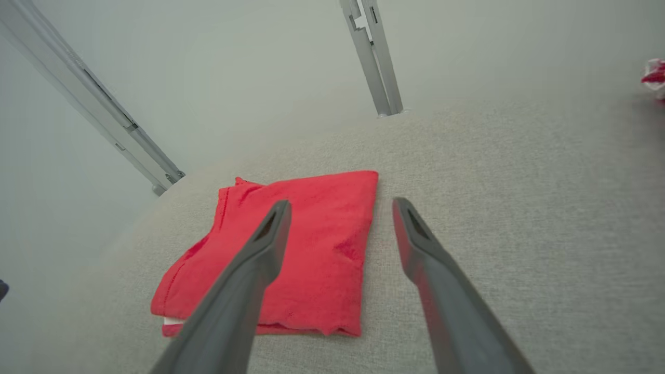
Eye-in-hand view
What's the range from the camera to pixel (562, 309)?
approximately 146 mm
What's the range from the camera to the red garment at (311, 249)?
approximately 217 mm
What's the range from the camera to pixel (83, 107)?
approximately 958 mm
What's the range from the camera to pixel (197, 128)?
approximately 1002 mm
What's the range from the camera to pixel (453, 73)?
approximately 617 mm
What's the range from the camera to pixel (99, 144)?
approximately 988 mm
